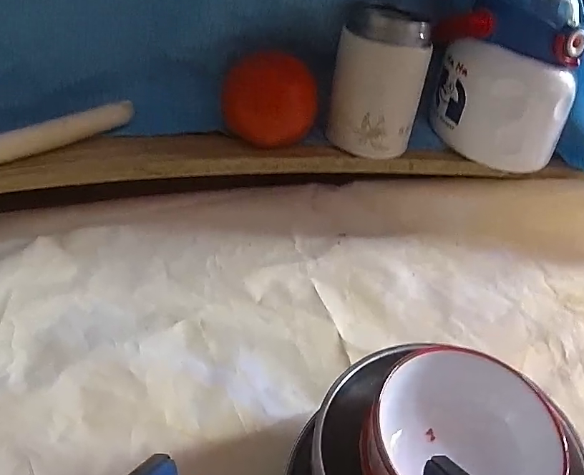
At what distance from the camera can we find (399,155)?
0.41 meters

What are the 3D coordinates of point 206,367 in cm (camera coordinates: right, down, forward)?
(-4.8, 7.1, 28.9)

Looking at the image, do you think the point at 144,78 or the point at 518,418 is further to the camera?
the point at 144,78

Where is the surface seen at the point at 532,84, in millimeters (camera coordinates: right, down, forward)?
(177, -122, 365)

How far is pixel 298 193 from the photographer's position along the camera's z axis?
43.4 centimetres

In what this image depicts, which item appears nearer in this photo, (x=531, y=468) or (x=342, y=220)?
(x=531, y=468)

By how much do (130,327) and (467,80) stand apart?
299mm

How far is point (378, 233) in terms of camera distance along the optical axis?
42.9 centimetres

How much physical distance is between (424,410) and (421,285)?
181 millimetres

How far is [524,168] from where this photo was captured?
1.351 ft

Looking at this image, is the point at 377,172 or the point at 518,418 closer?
the point at 518,418

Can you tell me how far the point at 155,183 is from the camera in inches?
15.91

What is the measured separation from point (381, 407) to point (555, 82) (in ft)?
0.99

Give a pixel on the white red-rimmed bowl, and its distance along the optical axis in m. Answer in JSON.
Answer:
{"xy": [466, 438], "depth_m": 0.206}

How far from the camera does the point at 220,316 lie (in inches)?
12.80

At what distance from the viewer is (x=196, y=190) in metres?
0.42

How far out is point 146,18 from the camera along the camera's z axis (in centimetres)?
35.8

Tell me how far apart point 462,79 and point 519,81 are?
0.04 metres
